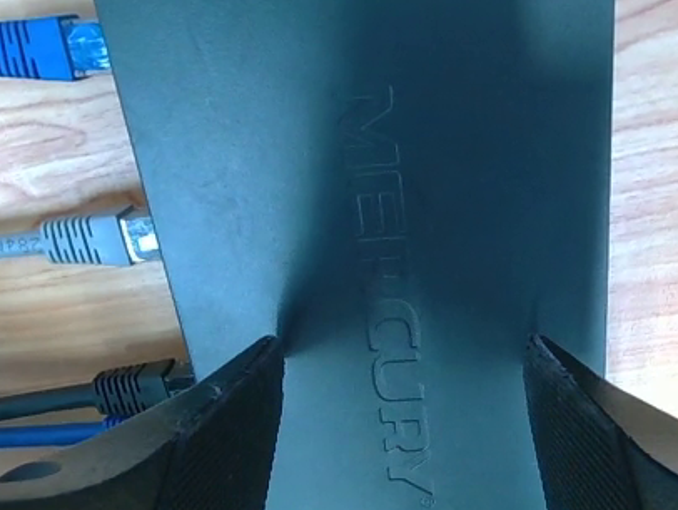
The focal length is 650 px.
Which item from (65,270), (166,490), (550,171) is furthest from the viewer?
(65,270)

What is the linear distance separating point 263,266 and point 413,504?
7.5cm

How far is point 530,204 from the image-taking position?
0.131m

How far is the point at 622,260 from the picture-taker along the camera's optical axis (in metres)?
0.159

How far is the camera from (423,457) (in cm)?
16.1

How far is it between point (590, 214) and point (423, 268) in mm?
37

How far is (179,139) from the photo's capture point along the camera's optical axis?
5.43 inches

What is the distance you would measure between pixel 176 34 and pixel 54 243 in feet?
0.211

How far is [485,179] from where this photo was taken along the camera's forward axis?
0.429 ft

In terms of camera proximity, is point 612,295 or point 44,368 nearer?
point 612,295

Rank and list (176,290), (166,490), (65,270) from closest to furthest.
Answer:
(166,490)
(176,290)
(65,270)

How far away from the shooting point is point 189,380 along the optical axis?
17.3 cm

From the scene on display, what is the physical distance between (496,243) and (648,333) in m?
0.063

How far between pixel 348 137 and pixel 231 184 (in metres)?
0.027

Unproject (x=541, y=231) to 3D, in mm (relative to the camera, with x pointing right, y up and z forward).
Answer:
(43, 5, 133)

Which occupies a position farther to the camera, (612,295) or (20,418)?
(20,418)

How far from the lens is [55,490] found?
0.219ft

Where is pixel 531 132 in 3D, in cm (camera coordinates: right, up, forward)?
(3.8, 2.4, 12.6)

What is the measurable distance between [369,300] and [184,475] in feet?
0.219

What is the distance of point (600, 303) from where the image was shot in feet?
0.453

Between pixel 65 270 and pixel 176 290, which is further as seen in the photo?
pixel 65 270

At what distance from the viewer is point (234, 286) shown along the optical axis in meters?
0.149

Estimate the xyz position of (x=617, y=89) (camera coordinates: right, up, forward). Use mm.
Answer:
(64, 38, 144)
